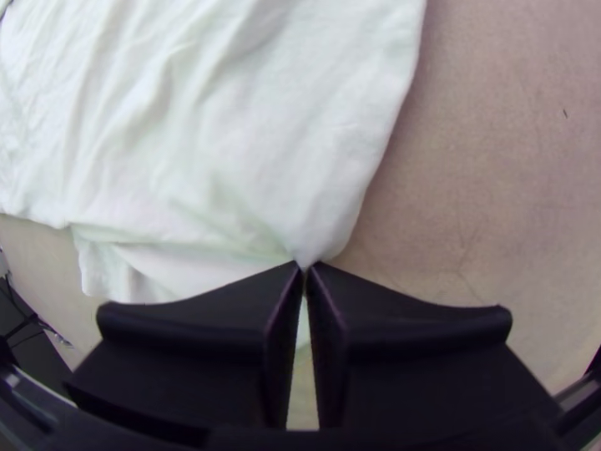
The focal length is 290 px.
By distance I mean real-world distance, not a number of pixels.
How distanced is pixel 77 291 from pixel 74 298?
0.069 feet

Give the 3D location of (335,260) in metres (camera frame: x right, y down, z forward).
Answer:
(0.014, 0.015, 0.116)

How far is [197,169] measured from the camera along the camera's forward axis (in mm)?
105

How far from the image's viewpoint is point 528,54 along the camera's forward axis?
6.4 centimetres

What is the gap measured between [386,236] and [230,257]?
6.3cm

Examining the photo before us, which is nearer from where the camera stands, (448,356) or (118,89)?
(448,356)

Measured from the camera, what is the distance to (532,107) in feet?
0.234

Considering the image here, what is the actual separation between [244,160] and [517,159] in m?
0.101

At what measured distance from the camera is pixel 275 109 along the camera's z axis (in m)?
0.092

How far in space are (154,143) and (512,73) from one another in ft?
0.474

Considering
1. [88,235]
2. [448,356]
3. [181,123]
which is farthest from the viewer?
[88,235]

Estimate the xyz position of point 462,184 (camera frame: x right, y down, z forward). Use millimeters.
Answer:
(58, -13, 90)

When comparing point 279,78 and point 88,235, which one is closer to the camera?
point 279,78

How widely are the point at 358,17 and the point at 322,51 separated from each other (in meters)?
0.017

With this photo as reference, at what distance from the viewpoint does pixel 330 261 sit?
11.5cm

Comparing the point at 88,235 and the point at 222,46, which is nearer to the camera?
the point at 222,46

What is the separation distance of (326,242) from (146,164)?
8.6cm

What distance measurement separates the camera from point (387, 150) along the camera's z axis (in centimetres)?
9.3

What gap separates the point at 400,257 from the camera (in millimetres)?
108

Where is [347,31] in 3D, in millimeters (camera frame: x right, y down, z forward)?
(15, -61, 75)

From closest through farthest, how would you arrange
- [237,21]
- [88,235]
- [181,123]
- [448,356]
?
1. [448,356]
2. [237,21]
3. [181,123]
4. [88,235]

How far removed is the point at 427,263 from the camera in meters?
0.106

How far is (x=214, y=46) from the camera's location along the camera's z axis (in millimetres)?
86
